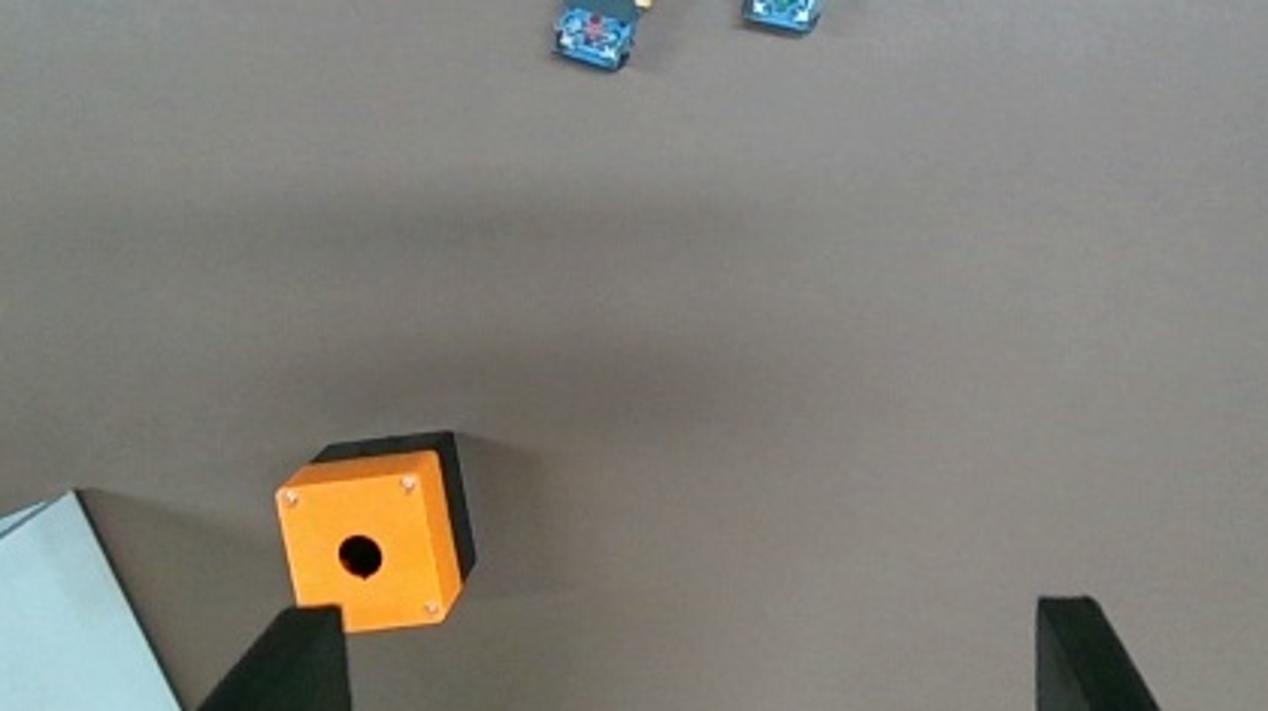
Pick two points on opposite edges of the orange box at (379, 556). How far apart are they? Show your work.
Physical span ≈ 9.3 cm
Edge pixels: (361, 444), (391, 626)
Span in the image = √((391 - 361)² + (626 - 444)²) = 184 px
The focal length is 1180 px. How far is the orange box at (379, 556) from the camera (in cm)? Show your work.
Distance from the camera = focal length · physical span / span in the image = 1180 · 9.3 / 184 = 59.6 cm
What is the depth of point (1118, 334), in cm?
61.2
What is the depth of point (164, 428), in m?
0.62
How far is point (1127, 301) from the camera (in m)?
0.61
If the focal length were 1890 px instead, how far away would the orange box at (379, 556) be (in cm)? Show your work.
Distance from the camera = focal length · physical span / span in the image = 1890 · 9.3 / 184 = 95.5 cm
